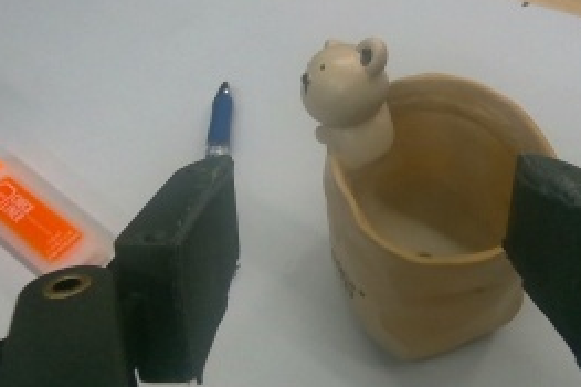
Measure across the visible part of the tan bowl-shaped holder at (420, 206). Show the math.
Physical span ≈ 9.9 cm
Opposite edges: (397, 354), (457, 77)
Span in the image = √((457 − 397)² + (354 − 77)²) = 283 px
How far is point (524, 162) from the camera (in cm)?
9.6
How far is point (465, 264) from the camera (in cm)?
12.3
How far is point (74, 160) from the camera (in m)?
0.268
